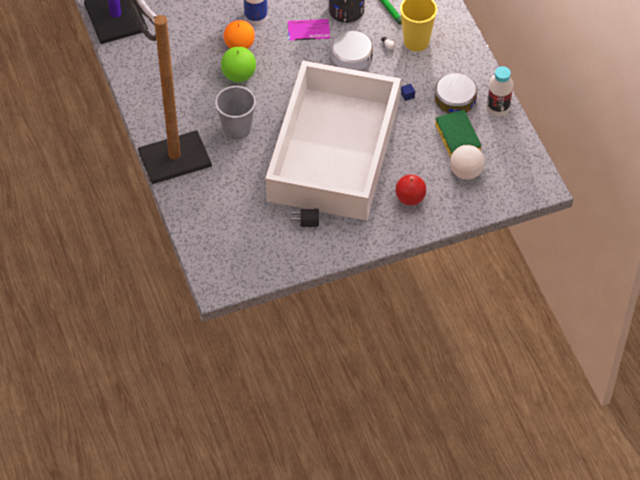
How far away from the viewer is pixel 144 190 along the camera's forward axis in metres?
4.746

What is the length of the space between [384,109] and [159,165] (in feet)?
1.538

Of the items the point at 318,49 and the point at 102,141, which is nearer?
the point at 318,49

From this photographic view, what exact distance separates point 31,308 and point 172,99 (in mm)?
1214

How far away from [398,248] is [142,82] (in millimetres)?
654

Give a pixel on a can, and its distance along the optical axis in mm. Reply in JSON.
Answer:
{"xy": [352, 50], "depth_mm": 3774}

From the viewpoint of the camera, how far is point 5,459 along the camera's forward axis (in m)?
4.306

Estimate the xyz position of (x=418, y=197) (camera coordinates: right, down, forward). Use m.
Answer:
(0.189, -0.082, 3.560)

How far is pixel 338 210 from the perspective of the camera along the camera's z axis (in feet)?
11.714

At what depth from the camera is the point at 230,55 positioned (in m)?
3.728

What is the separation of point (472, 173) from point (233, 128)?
0.478m

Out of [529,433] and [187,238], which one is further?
[529,433]

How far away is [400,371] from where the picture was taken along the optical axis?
4442mm

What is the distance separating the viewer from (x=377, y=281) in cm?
458.9

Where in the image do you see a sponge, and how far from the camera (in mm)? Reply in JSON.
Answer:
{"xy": [456, 131], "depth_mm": 3669}

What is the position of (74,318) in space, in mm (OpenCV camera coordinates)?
(-599, 192, 4526)

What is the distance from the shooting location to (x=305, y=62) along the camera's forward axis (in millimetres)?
3704

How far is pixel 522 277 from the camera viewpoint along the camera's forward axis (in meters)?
4.596

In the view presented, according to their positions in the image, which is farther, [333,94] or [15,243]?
[15,243]
